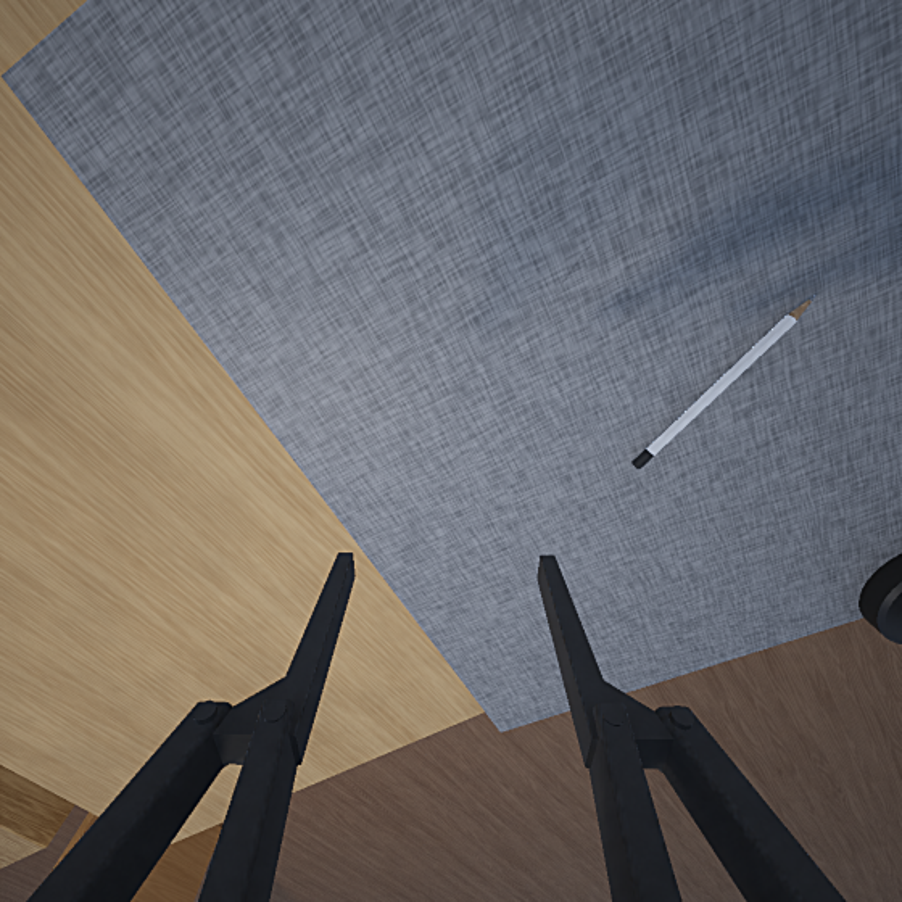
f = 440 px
Operator: Report the distance the pencil lies ahead of the fingertips along the gripper's heading. In cm, please. Format: JSON
Robot: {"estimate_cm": 13.9}
Operator: Relative to my gripper, is the pencil on the left or the right? Format: JSON
Robot: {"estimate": "right"}
Operator: Is the spot at (84, 39) left or right of the robot hand? Format: JSON
Robot: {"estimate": "left"}
Operator: Which of the spot at (129, 87) and the spot at (107, 575) is closer to the fingertips of the robot arm? Format: JSON
Robot: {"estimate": "spot at (129, 87)"}
Operator: What's the camera's distance to the spot at (84, 39)? In cm, please. Format: JSON
Robot: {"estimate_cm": 20.2}
